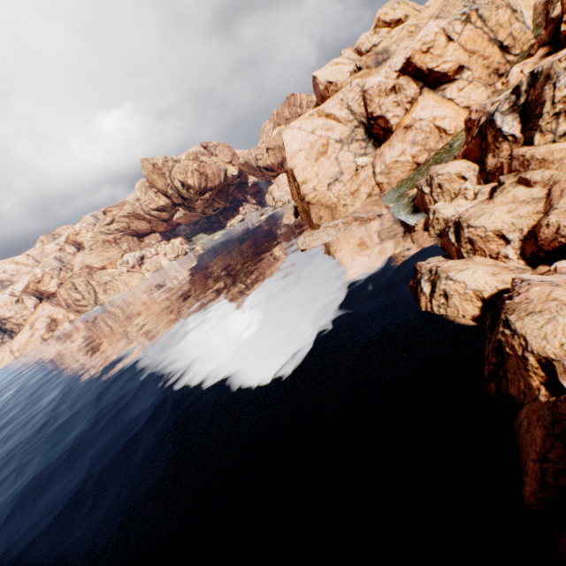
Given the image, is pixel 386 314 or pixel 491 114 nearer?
pixel 386 314

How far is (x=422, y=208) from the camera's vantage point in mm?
32156

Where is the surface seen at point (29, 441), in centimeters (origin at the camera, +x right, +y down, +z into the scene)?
(-2823, 1769, 3153)

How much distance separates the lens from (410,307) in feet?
63.8

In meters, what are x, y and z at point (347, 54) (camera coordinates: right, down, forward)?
(16.09, -57.35, 71.00)

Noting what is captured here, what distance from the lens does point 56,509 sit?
19.1 meters

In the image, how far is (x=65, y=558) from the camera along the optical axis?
15.3 metres

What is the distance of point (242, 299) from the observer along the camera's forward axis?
126 ft

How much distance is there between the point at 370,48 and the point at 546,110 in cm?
6338

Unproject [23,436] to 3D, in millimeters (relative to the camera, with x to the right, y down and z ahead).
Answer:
(-31041, 18350, 33844)

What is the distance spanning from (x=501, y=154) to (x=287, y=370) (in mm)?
24101

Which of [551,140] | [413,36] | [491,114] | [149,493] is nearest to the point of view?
[149,493]

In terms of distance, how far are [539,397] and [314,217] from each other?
5108cm

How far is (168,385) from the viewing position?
2702 cm

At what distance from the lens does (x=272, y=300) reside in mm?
32938

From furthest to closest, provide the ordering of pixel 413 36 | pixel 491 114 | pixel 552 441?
pixel 413 36 > pixel 491 114 > pixel 552 441

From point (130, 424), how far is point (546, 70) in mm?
42155

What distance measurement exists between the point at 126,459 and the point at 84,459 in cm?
590

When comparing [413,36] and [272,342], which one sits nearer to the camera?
[272,342]

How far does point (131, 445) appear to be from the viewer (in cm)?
2142

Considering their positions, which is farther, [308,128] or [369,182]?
[308,128]

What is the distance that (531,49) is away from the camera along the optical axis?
143 feet

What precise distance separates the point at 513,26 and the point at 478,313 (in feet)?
193
